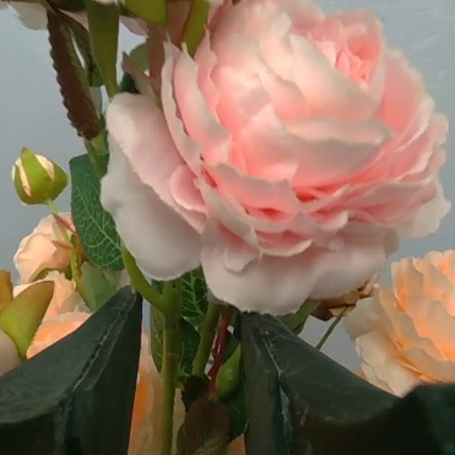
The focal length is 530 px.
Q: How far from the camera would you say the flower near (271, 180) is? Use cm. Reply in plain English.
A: The flower near (271, 180) has a depth from the camera of 9.6 centimeters.
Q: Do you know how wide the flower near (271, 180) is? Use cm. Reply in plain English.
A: In reality, the flower near (271, 180) is 6.6 centimeters wide.
